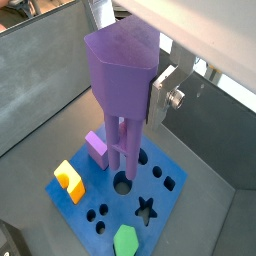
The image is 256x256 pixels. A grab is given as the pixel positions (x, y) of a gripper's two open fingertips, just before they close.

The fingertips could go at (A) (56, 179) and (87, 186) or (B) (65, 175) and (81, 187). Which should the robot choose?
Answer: A

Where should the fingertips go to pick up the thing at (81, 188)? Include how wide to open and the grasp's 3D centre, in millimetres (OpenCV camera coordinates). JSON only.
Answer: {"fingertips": [[65, 191], [80, 172]], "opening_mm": 41, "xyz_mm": [-107, 83, 321]}

